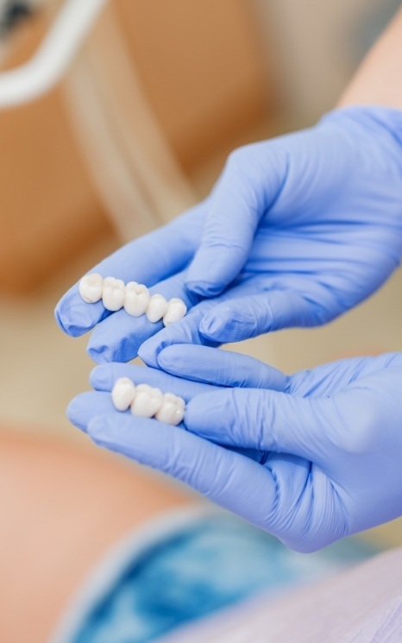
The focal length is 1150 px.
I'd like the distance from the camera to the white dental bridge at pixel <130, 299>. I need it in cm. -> 40.6 cm
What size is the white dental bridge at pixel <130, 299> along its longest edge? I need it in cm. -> 3.9 cm
